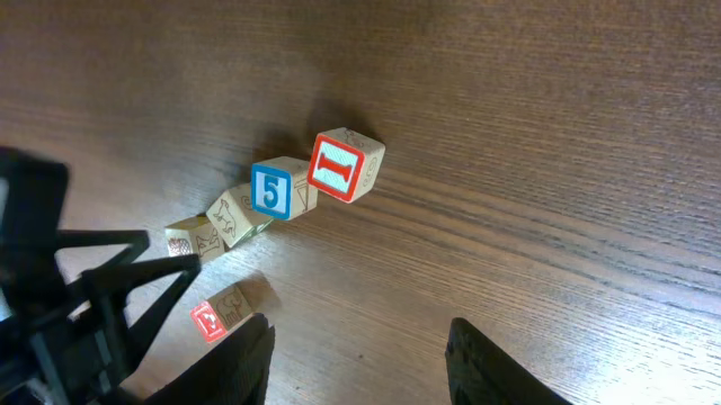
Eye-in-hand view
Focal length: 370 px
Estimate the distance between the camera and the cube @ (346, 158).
191 mm
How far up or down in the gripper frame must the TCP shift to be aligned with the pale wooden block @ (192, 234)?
Down by 62 mm
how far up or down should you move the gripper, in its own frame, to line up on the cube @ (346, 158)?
Up by 13 mm
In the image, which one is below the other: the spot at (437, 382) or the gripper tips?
The spot at (437, 382)
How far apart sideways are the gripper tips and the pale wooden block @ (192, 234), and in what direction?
Left by 122 mm
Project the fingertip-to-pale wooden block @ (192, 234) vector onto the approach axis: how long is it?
160 mm
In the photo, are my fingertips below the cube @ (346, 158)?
Yes
